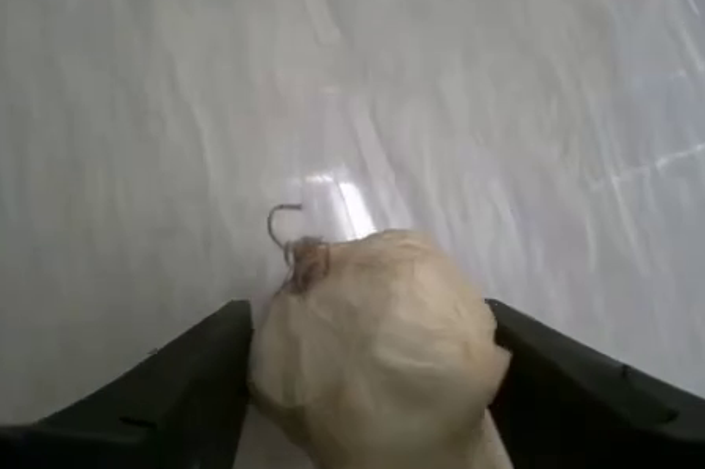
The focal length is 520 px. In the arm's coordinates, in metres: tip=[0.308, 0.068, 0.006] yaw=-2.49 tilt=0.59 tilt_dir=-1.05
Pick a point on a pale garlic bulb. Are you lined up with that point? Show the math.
Pale garlic bulb: pixel (375, 350)
Where the gripper would land: (362, 324)
Error right in the image ~ -0.003 m
Error up in the image ~ -0.005 m
Image right, in the arm's axes = (cos(yaw), sin(yaw)) = (cos(-2.49), sin(-2.49)) = (-0.795, -0.606)
Image up, in the arm's axes = (-sin(yaw), cos(yaw)) = (0.606, -0.795)
Move = error right * image right + error up * image up = -0.003 * (-0.795, -0.606) + (-0.005) * (0.606, -0.795) = (-0.001, 0.006) m
Goal = tip + move = (0.308, 0.068) + (-0.001, 0.006) = (0.307, 0.074) m
Distance to move = sqrt((-0.001)**2 + 0.006**2) = 0.006 m
Lined up (within 0.02 m)? 0.006 < 0.02, so yes
